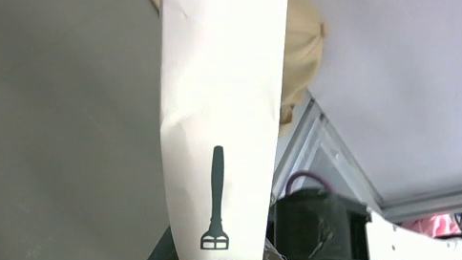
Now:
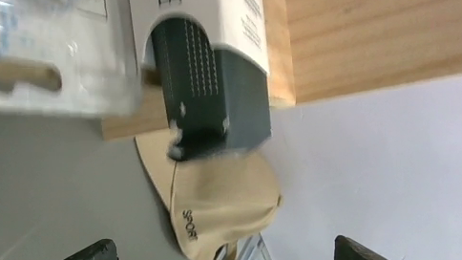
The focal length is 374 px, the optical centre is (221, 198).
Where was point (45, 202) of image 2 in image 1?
[50, 26]
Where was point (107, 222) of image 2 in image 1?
[127, 59]
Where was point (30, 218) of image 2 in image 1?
[36, 39]
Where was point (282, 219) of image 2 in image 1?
[338, 75]
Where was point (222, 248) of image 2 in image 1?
hidden
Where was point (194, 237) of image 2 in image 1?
hidden
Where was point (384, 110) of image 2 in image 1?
out of view
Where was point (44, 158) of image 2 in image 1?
out of view
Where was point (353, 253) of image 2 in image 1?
on the gripper
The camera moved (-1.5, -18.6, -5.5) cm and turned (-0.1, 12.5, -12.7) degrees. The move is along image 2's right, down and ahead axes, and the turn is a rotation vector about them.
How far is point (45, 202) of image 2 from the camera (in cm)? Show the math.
Same point in image 1: (50, 26)
Lens distortion: small
Corrected for the turn = (50, 26) rotated by (0.1, -12.5, 12.7) degrees = (-10, -44)
Disparity in y = -44 - 202 = -246 px
Pixels from centre = -44 - 198 = -242 px
Depth = (focal length · move down - pixels from centre · move ahead) / disparity = (374 · (-18.6) - (-242) · (-5.5)) / (-246) = (-6956.4 - 1331) / (-246) = -8287.4 / (-246) = 33.7 cm
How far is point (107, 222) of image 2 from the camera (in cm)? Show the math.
Same point in image 1: (127, 59)
Lens distortion: small
Corrected for the turn = (127, 59) rotated by (0.1, -12.5, 12.7) degrees = (71, 20)
Disparity in y = 20 - 222 = -202 px
Pixels from centre = 20 - 198 = -178 px
Depth = (focal length · move down - pixels from centre · move ahead) / disparity = (374 · (-18.6) - (-178) · (-5.5)) / (-202) = (-6956.4 - 979) / (-202) = -7935.4 / (-202) = 39.3 cm
